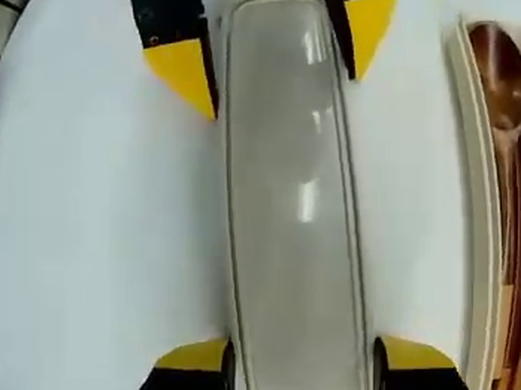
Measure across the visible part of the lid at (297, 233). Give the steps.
Physical size ~ 5.0 cm
Opposite edges: (230, 239), (359, 228)
Size in the image = sqrt((359 - 230)**2 + (239 - 228)**2) = 129 px
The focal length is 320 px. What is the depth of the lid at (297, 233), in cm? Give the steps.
Distance = focal length * physical size / size in the image = 320 * 5.0 / 129 = 12.4 cm
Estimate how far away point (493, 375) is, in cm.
10.8
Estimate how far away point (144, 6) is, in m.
0.079
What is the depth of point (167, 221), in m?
0.128
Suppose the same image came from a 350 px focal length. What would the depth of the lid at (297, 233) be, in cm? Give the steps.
Distance = focal length * physical size / size in the image = 350 * 5.0 / 129 = 13.6 cm
